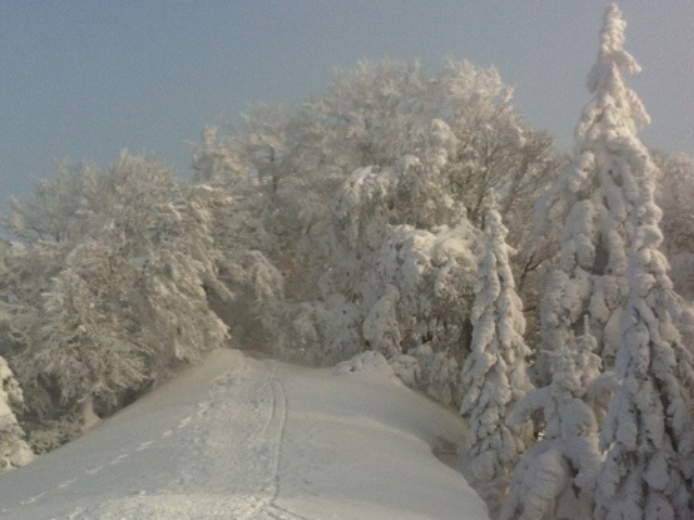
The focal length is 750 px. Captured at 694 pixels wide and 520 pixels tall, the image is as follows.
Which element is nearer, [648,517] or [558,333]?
[648,517]

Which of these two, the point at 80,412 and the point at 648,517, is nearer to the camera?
the point at 648,517

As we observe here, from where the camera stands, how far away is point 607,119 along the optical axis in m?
18.3

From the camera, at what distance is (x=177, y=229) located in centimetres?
2623

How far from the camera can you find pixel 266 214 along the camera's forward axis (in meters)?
31.8

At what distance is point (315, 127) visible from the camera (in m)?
31.5

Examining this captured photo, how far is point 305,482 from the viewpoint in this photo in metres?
13.1

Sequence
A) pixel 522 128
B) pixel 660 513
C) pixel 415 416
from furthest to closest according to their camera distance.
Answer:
pixel 522 128 → pixel 415 416 → pixel 660 513

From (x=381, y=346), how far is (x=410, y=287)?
7.69ft

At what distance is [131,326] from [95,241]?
3.28 meters

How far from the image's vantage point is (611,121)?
18189 millimetres

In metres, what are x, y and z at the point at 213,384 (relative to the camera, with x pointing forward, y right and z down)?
(24.31, -4.35, 4.02)

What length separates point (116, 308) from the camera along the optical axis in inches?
999

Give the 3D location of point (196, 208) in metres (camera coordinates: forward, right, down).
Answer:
(26.37, -5.31, -1.83)

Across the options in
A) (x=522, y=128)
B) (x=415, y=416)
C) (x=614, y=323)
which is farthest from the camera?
(x=522, y=128)

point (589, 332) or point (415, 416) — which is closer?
point (589, 332)

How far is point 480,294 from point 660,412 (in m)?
6.44

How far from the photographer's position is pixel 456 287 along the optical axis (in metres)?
25.2

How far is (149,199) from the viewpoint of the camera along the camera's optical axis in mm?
26164

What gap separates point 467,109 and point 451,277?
26.4 feet

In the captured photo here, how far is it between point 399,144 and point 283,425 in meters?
14.8

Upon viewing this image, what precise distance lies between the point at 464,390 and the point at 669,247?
880 cm

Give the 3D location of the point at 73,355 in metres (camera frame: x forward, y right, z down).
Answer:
(23.58, -8.62, 3.01)
